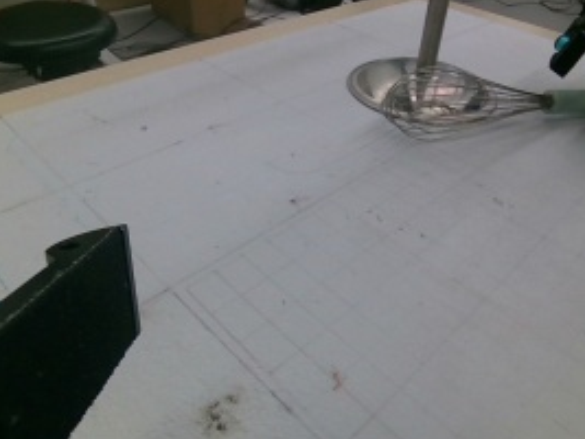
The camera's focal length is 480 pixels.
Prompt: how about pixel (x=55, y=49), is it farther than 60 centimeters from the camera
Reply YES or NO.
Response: YES

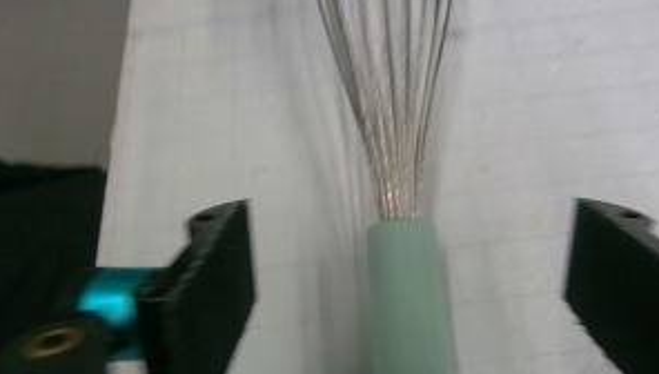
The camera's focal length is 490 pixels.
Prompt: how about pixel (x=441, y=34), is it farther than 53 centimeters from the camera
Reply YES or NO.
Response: NO

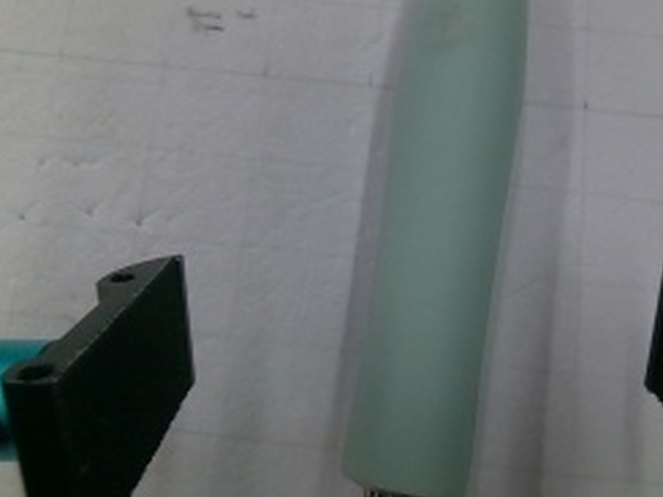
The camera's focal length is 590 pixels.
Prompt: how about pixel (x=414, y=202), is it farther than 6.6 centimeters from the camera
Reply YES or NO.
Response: YES

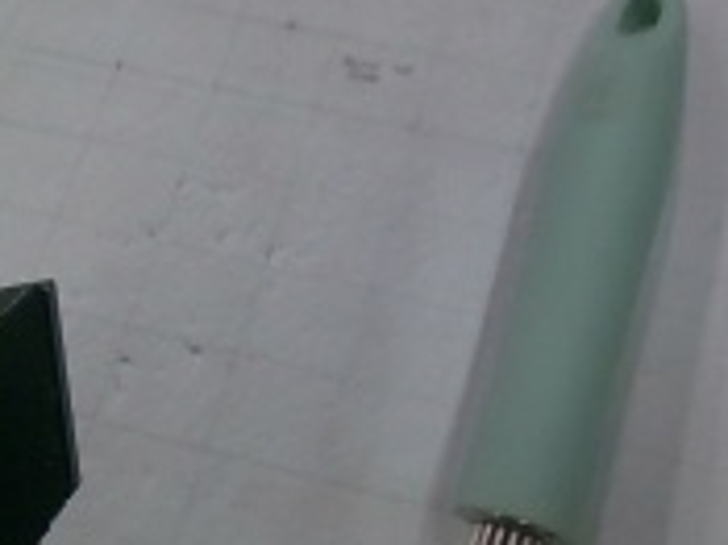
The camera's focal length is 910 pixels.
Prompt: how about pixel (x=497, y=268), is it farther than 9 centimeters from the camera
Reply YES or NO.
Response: YES

